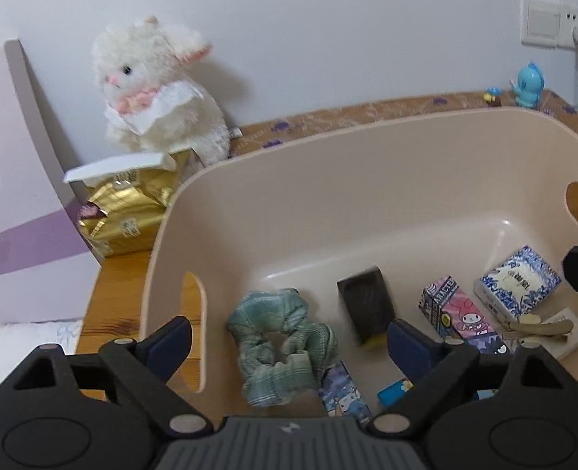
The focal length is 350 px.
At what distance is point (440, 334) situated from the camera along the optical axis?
0.761ft

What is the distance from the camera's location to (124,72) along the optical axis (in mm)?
340

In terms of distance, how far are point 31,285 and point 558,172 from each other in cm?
85.1

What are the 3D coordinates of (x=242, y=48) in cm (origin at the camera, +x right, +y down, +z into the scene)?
(-6.6, -26.2, 43.6)

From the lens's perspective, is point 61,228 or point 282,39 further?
point 61,228

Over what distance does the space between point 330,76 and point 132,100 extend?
0.923ft

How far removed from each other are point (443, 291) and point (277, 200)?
14.0 cm

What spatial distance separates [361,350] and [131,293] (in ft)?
0.778

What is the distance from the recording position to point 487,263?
26.2 cm

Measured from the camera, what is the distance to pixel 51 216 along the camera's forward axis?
48.1 centimetres

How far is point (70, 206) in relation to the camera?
494mm

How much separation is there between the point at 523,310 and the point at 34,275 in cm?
77.0

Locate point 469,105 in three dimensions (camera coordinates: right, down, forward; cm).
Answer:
(27.5, -20.0, 45.4)

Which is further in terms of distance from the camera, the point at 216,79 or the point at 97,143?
the point at 97,143

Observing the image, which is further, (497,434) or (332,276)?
(332,276)

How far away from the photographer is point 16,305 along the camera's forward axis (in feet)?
2.022

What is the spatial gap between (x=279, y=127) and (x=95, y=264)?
39.4 centimetres

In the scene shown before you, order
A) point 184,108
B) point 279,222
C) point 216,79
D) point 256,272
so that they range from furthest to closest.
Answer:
point 216,79
point 184,108
point 256,272
point 279,222

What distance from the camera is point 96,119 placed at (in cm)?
48.3

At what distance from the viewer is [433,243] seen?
289mm

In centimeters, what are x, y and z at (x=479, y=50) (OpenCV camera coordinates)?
(30.1, -29.5, 43.5)

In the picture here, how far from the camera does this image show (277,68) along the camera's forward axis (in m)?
0.462

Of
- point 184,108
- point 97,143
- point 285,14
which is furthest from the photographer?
point 97,143
